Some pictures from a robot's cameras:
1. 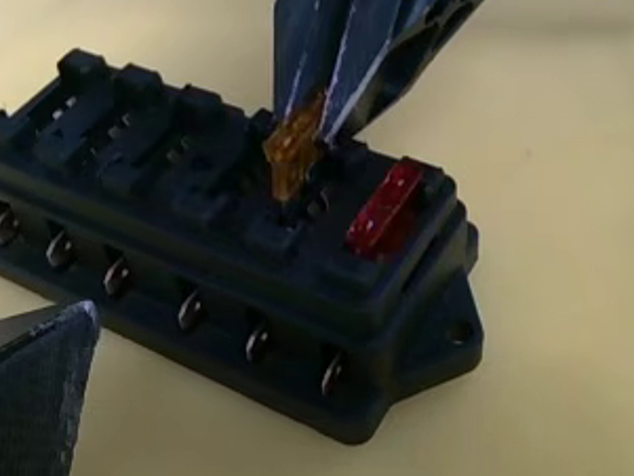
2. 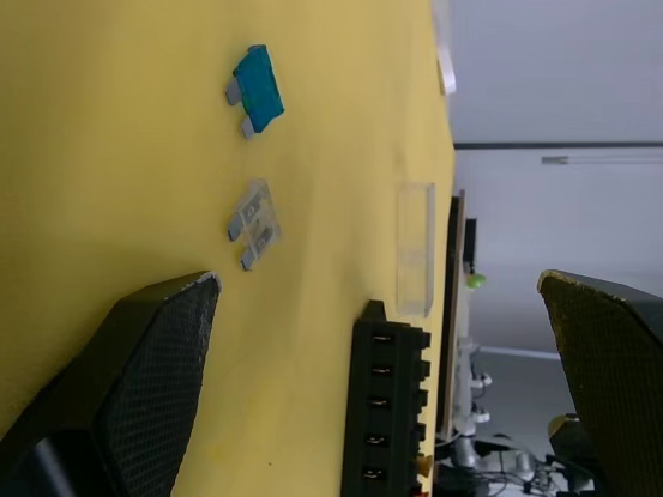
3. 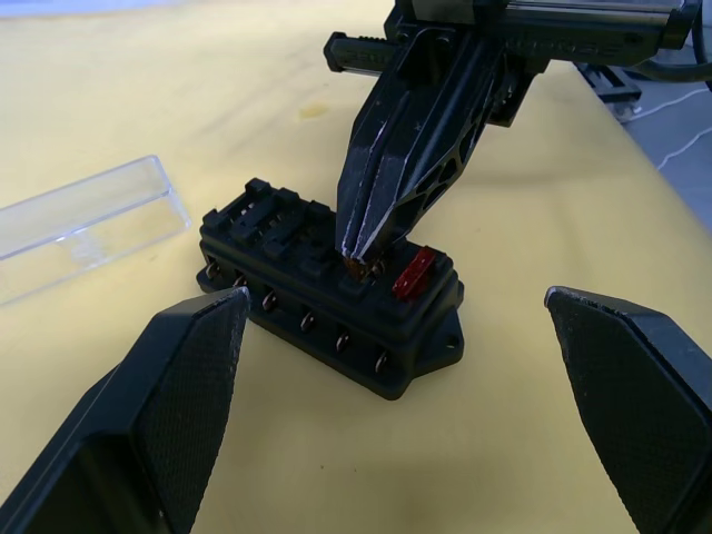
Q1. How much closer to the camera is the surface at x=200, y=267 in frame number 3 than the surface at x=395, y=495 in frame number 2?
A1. 0.029 m.

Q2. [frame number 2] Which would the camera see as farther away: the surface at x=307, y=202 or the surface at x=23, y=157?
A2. The surface at x=307, y=202.

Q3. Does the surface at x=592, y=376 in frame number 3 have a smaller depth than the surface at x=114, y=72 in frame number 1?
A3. Yes.

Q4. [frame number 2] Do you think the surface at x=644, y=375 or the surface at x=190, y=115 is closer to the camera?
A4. The surface at x=644, y=375.

